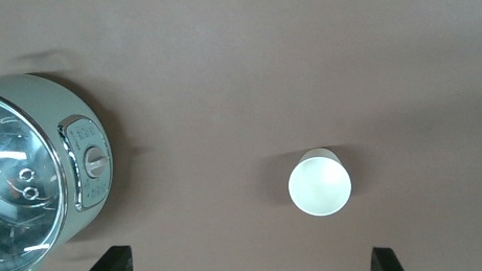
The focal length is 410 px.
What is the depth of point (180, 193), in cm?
60.7
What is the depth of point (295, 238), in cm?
60.7
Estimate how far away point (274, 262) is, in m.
0.62
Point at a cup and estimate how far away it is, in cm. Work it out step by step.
Position in the image: (319, 184)
Opposite edges: (297, 206), (341, 163)
Size in pixels = √((341 − 297)² + (206 − 163)²) = 62 px
True size ≈ 7.6 cm
Depth = focal length × true size ÷ size in pixels = 410 × 7.6 ÷ 62 = 50.3 cm
